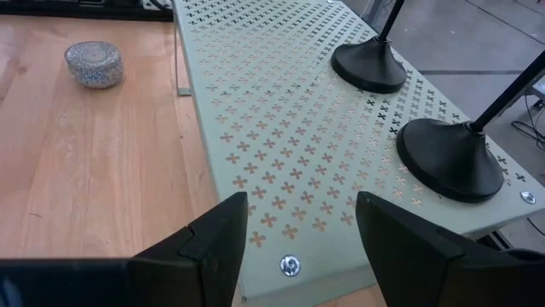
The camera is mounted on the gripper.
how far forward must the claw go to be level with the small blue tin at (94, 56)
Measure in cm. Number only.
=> 27.1
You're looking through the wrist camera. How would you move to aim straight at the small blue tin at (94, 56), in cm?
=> left by 24.0 and up by 5.1
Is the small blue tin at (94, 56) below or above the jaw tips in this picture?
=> above
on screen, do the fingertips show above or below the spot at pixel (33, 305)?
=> above
